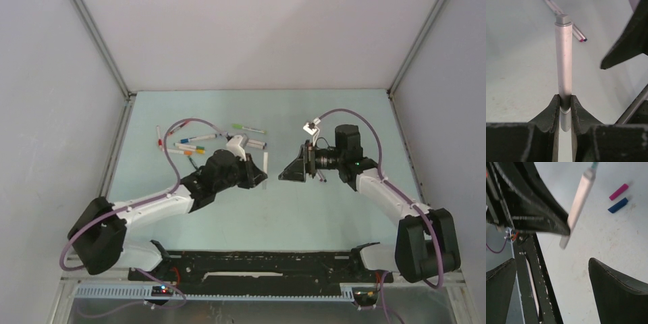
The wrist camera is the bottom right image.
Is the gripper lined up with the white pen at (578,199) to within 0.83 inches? nope
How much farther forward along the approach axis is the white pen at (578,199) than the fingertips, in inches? about 2.0 inches
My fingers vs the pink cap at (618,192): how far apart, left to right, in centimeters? right by 14.1 centimeters
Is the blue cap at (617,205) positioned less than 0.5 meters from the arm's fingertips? yep
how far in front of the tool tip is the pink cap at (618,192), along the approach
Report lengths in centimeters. about 19.7 centimeters
